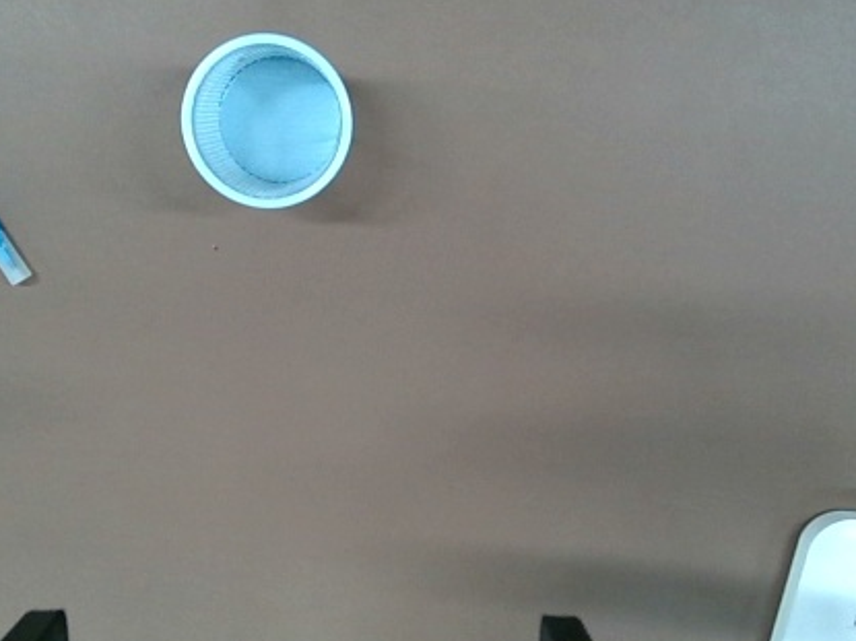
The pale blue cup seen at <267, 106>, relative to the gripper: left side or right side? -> left
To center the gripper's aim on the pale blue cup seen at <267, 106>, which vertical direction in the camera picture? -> up
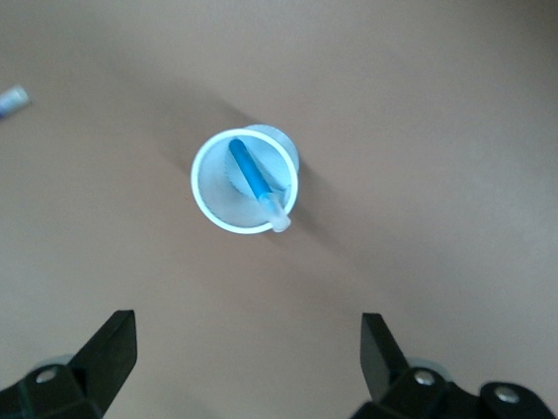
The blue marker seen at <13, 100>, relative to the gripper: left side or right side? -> left
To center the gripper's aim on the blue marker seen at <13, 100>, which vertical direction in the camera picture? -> up
